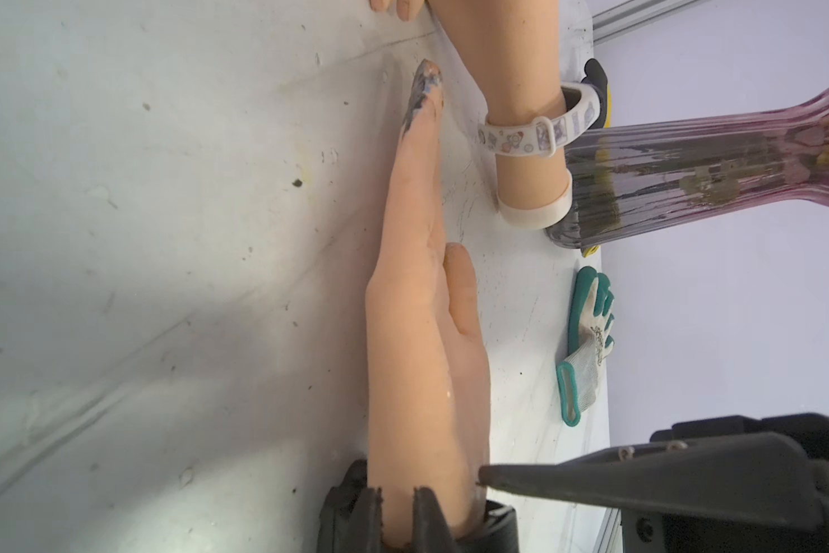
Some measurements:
Suppose a toss meant for the white patterned watch hit the vase instead. Did it go wide to the left or right of the target, as seen by the camera?
Answer:
right
Of two statements, 'the vase is left of the centre' and 'the vase is right of the centre', which is true, the second or the first?
Answer:
the second
